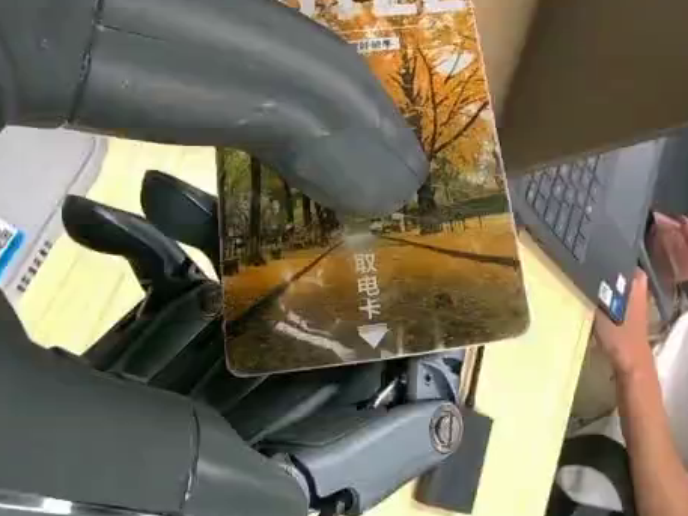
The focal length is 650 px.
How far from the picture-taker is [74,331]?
1.188ft

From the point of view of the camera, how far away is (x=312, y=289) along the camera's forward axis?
0.12m

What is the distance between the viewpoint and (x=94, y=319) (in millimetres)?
370

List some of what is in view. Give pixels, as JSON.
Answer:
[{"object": "card", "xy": [404, 273]}]

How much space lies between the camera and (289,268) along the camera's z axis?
4.98 inches

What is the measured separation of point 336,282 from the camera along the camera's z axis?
125 millimetres

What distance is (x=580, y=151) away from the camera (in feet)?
1.27

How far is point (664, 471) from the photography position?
2.462ft

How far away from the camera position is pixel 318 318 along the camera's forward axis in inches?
4.90
